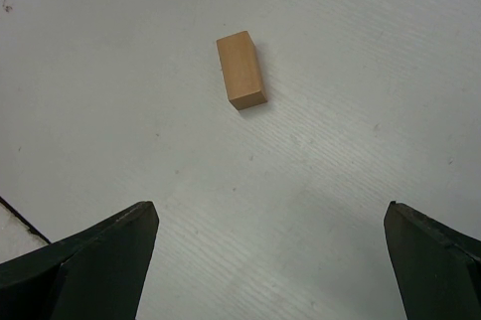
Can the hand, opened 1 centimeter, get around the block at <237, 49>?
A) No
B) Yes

A) No

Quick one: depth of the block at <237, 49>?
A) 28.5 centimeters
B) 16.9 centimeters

A) 28.5 centimeters

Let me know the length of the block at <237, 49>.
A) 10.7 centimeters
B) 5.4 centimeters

B) 5.4 centimeters

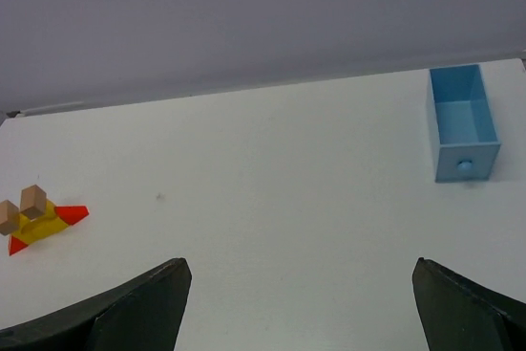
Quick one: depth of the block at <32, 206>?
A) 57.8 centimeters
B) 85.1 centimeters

A) 57.8 centimeters

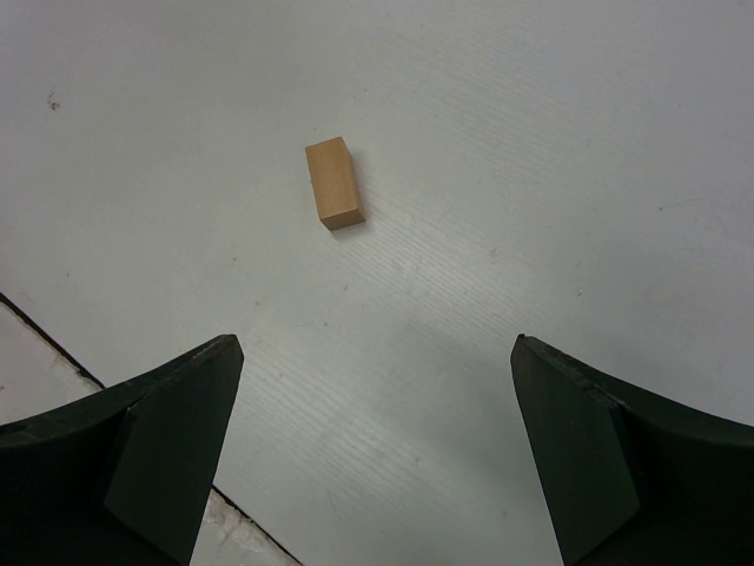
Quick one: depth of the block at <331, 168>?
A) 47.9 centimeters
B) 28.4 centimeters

B) 28.4 centimeters

